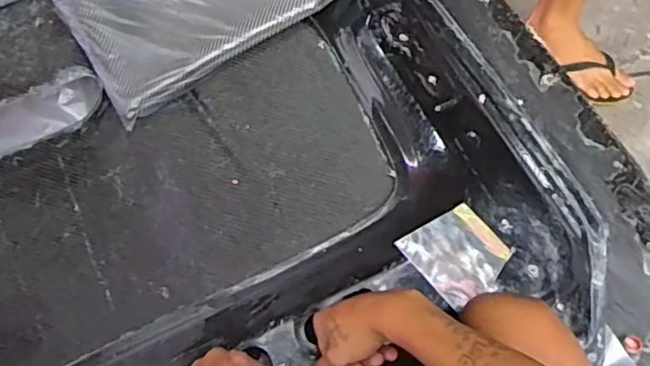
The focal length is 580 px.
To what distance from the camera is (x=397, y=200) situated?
737 mm

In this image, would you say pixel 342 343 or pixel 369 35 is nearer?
pixel 342 343

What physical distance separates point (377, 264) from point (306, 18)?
14.57 inches

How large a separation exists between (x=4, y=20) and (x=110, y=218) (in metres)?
0.320

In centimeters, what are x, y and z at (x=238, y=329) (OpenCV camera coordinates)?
(-9.3, 15.7, 63.9)

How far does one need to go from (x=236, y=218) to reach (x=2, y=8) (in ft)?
1.480

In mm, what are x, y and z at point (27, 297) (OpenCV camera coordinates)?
(-355, 135, 701)

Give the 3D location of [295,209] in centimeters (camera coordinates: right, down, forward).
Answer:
(-3.7, 3.2, 73.8)

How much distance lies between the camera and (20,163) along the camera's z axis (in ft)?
2.605

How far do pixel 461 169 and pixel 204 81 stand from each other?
36.0 cm

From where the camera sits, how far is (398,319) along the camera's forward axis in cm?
54.7

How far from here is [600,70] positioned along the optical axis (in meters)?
1.163

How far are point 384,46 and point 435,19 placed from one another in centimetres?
9.0

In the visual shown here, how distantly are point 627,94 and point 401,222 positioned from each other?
0.733 meters

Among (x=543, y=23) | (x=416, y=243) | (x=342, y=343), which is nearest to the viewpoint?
(x=342, y=343)

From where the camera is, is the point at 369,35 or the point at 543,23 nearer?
the point at 369,35

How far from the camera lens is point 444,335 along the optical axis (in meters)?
0.508

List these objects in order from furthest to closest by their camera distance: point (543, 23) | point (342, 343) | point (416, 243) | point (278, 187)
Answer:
point (543, 23), point (278, 187), point (416, 243), point (342, 343)

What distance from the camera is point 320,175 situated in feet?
2.499

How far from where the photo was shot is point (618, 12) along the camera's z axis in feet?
4.288

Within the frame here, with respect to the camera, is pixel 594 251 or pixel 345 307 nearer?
pixel 345 307

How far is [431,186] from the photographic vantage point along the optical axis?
730 mm

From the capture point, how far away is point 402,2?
31.41 inches
